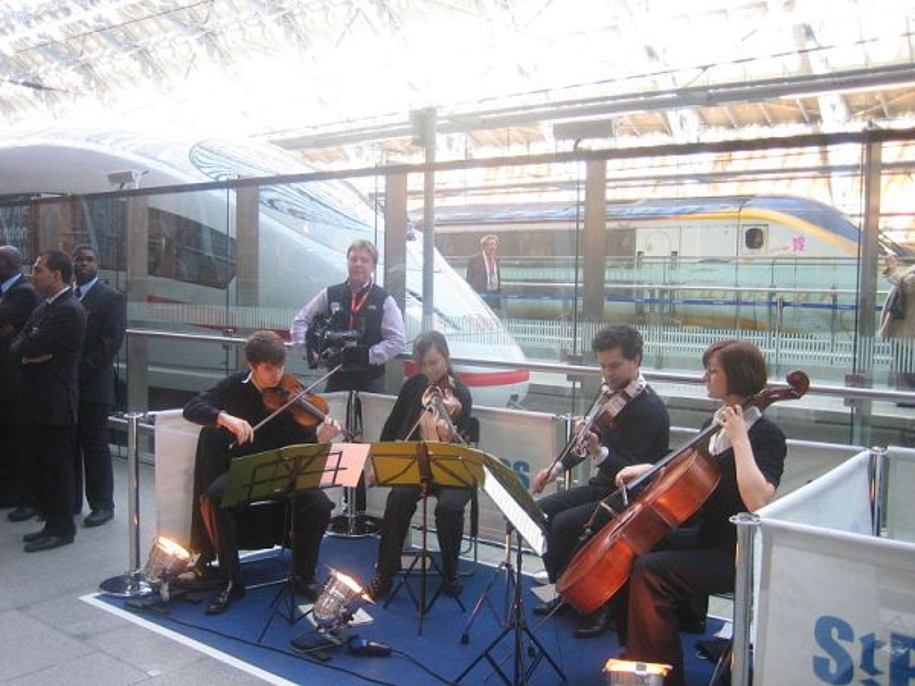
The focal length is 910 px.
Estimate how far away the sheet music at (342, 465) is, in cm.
409.4
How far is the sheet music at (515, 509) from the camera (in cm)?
320.6
